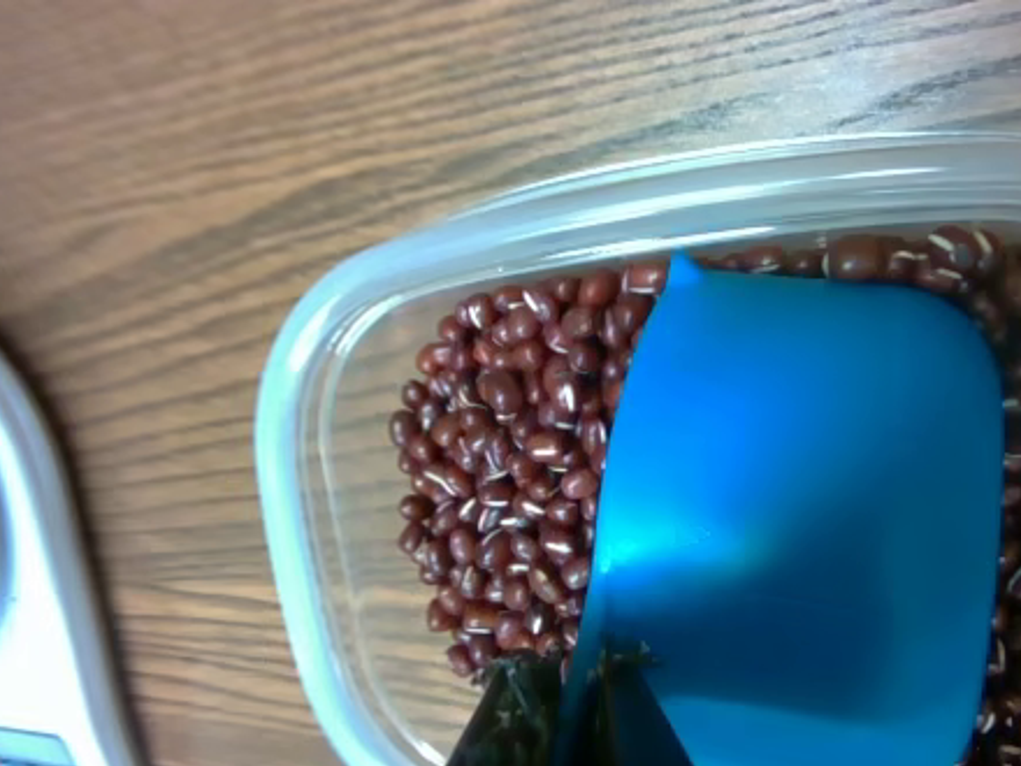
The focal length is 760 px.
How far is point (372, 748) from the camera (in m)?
0.145
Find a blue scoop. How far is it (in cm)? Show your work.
Location: (794, 569)
Opposite edges: (603, 499), (994, 564)
Apparent size = √((994 − 603)² + (564 − 499)²) = 396 px
True size ≈ 5.1 cm
Distance from the camera = focal length × true size / apparent size = 760 × 5.1 / 396 = 9.8 cm
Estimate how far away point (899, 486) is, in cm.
9.2
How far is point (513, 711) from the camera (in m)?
0.074
